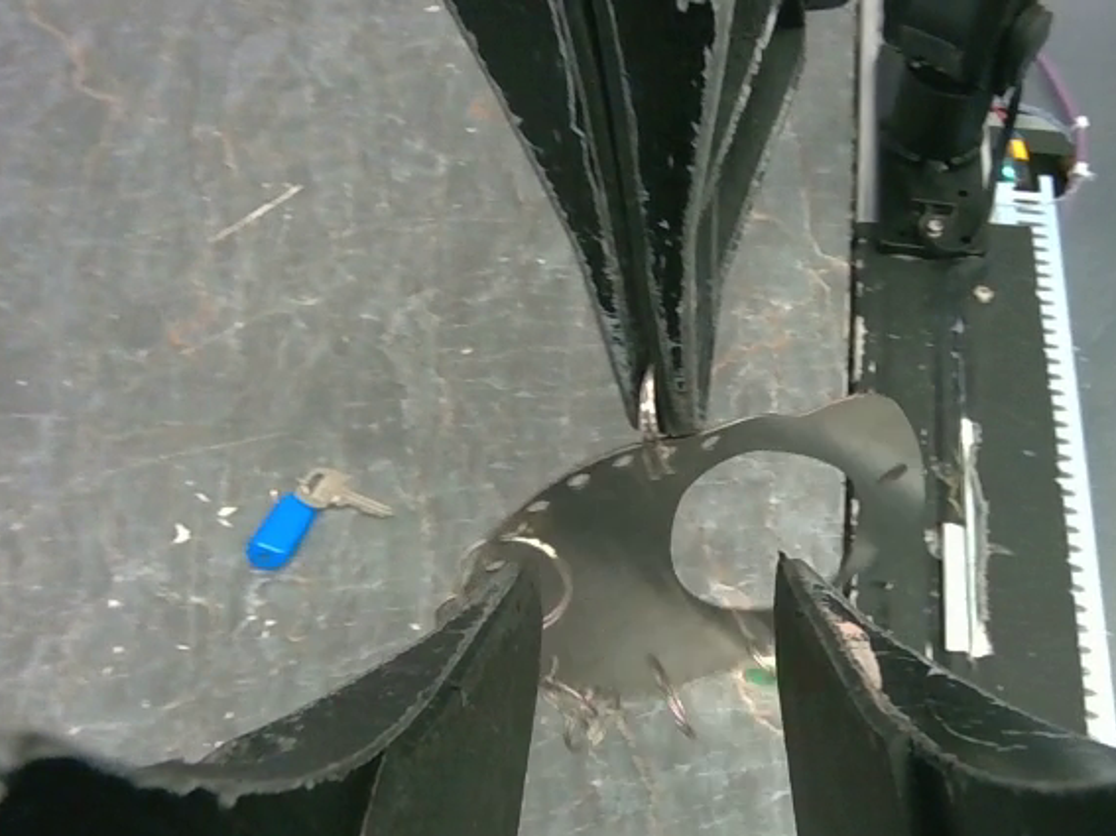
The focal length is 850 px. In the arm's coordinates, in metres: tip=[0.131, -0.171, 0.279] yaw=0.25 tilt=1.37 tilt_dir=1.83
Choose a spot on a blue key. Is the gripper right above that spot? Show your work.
Blue key: pixel (288, 524)
Spot straight below the gripper: (683, 795)
Error right in the image ≈ -0.205 m
Error up in the image ≈ 0.135 m
Image right, in the arm's axes = (cos(yaw), sin(yaw)) = (cos(0.25), sin(0.25)) = (0.969, 0.247)
Image up, in the arm's axes = (-sin(yaw), cos(yaw)) = (-0.247, 0.969)
Move = error right × image right + error up × image up = -0.205 × (0.969, 0.247) + 0.135 × (-0.247, 0.969) = (-0.232, 0.080) m
New position = tip + move = (0.131, -0.171) + (-0.232, 0.080) = (-0.101, -0.091) m
Distance to move = √((-0.232)² + 0.080²) = 0.245 m
Lined up (within 0.02 m)? 0.245 ≥ 0.02, so no
